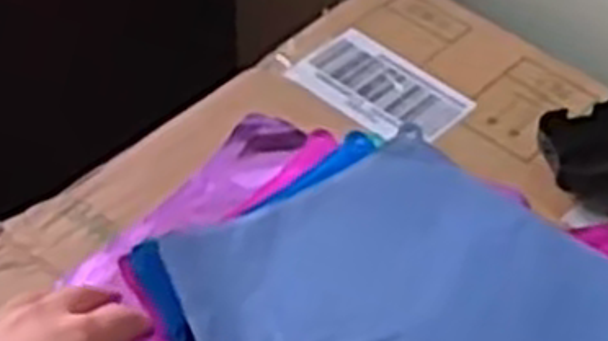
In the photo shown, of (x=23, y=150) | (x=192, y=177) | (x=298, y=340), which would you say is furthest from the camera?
(x=23, y=150)

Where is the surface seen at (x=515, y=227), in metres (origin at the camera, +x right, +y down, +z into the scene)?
(0.113, 0.031, 0.648)

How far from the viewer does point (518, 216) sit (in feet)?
2.147

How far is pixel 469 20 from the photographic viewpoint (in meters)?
0.793

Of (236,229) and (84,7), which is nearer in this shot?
(236,229)

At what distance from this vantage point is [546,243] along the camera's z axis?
640mm

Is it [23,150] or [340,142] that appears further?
[23,150]

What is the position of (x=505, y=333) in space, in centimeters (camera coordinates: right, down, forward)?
(10.1, 8.2, 60.6)

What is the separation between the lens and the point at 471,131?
0.706 meters

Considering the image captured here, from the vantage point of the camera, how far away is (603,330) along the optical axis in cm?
60.5

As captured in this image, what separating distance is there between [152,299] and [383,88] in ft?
0.719

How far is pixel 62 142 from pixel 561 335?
57.0cm

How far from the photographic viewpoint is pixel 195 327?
58.7 centimetres

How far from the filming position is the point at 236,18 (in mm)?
1089

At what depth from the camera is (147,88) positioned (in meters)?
1.074

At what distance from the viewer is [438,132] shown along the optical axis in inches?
27.60

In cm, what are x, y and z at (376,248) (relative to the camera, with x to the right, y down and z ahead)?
(3.8, 4.1, 64.1)

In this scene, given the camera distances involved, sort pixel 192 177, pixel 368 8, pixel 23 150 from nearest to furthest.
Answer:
1. pixel 192 177
2. pixel 368 8
3. pixel 23 150

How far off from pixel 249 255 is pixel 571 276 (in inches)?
6.55

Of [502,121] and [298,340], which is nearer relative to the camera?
[298,340]

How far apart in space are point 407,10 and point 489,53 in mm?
62

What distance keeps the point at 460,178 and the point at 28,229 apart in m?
0.235

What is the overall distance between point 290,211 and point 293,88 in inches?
4.21
